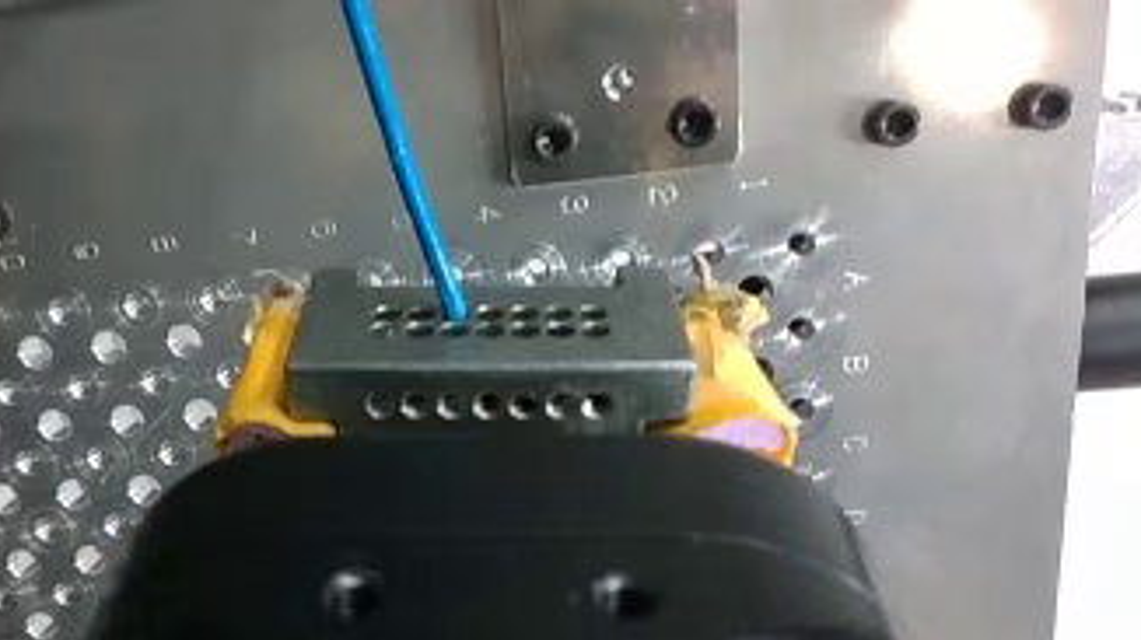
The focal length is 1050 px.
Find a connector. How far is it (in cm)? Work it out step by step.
Position in the image: (495, 344)
Edge pixels: (292, 349), (687, 349)
Size in the image = 687 - 292 = 395 px
True size ~ 4.8 cm
Depth = focal length * true size / size in the image = 1050 * 4.8 / 395 = 12.8 cm
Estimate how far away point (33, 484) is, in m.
0.29
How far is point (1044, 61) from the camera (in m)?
0.22
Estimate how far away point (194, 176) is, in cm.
25.2
